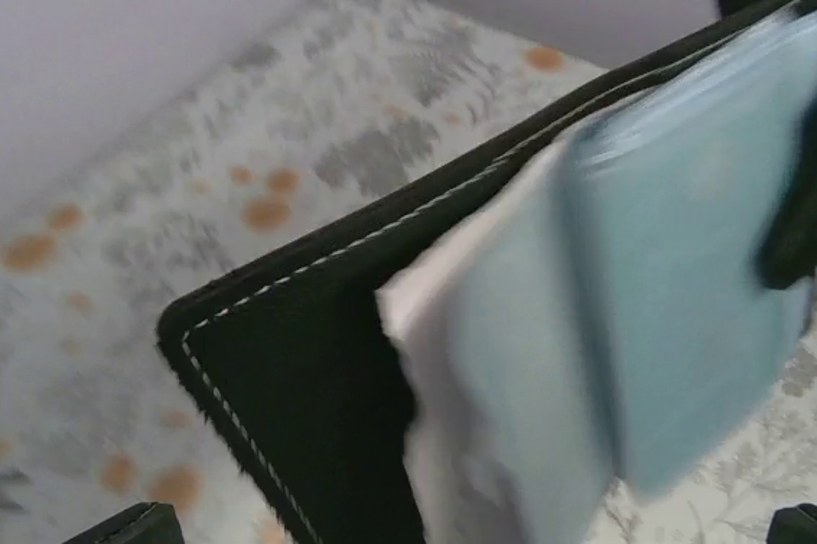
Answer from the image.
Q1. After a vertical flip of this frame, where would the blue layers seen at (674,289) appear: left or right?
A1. right

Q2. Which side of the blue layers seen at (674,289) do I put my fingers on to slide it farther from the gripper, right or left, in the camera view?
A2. left

